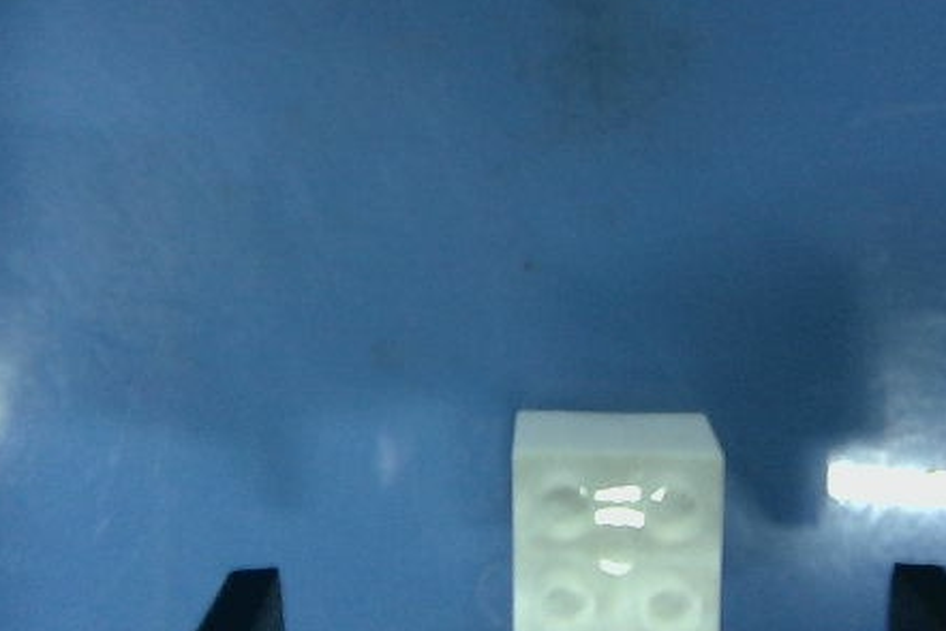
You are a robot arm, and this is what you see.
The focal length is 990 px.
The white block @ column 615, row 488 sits 1.8 cm from the gripper's fingertips.
